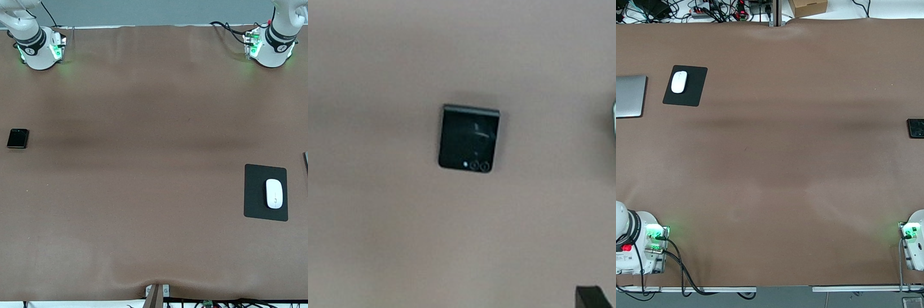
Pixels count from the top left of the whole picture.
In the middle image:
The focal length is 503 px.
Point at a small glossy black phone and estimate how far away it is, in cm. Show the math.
Position in the image: (469, 139)
Edge pixels: (464, 169), (471, 107)
Size in pixels = √((471 − 464)² + (169 − 107)²) = 62 px
Physical size ≈ 8.3 cm
Depth = focal length × physical size / size in pixels = 503 × 8.3 / 62 = 67.3 cm
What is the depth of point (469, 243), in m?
0.697
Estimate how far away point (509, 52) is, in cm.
61.5
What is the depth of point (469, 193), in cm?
67.4
